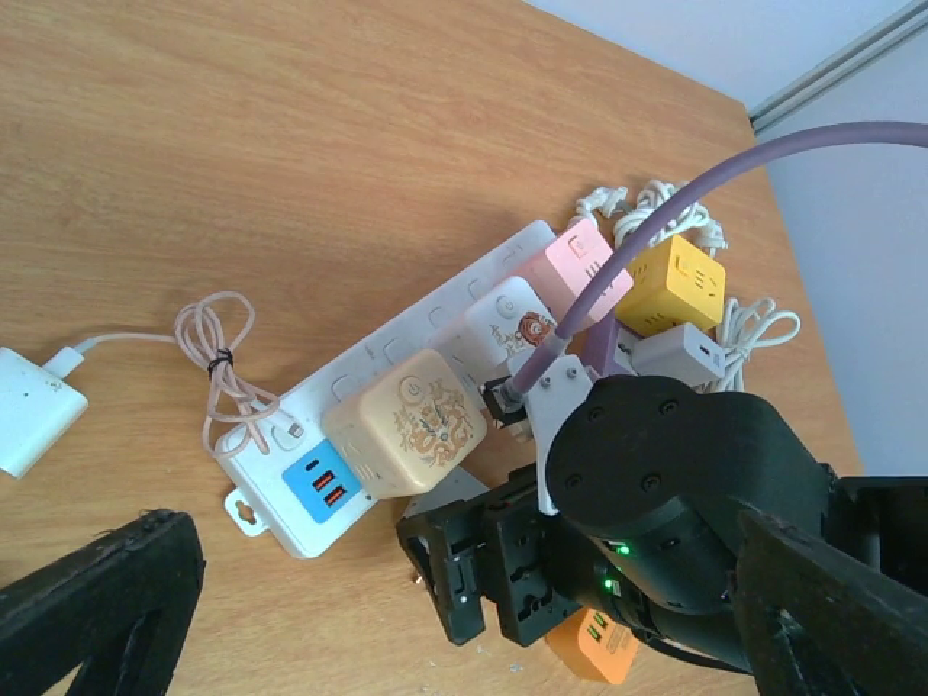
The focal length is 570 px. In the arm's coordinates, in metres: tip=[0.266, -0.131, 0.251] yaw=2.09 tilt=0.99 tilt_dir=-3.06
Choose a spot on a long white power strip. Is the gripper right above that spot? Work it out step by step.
Long white power strip: at (287, 496)
Where the gripper would land: (202, 569)
Error right in the image ≈ 0.031 m
Error up in the image ≈ 0.035 m
Image right, in the arm's axes = (cos(yaw), sin(yaw)) = (cos(2.09), sin(2.09)) = (-0.496, 0.868)
Image up, in the arm's axes = (-sin(yaw), cos(yaw)) = (-0.868, -0.496)
Move = error right · image right + error up · image up = 0.031 · (-0.496, 0.868) + 0.035 · (-0.868, -0.496) = (-0.046, 0.010) m
Goal = tip + move = (0.266, -0.131) + (-0.046, 0.010) = (0.220, -0.121) m
Length of the move = √((-0.046)² + 0.010²) = 0.047 m
Lined up (within 0.02 m)? 0.047 ≥ 0.02, so no
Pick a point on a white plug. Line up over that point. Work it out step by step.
White plug: at (39, 406)
Where the gripper would land: (202, 569)
Error right in the image ≈ -0.083 m
Error up in the image ≈ 0.064 m
Image right, in the arm's axes = (cos(yaw), sin(yaw)) = (cos(2.09), sin(2.09)) = (-0.496, 0.868)
Image up, in the arm's axes = (-sin(yaw), cos(yaw)) = (-0.868, -0.496)
Move = error right · image right + error up · image up = -0.083 · (-0.496, 0.868) + 0.064 · (-0.868, -0.496) = (-0.014, -0.104) m
Goal = tip + move = (0.266, -0.131) + (-0.014, -0.104) = (0.252, -0.235) m
Length of the move = √((-0.014)² + (-0.104)²) = 0.105 m
Lined up before moving (within 0.02 m)? 0.105 ≥ 0.02, so no
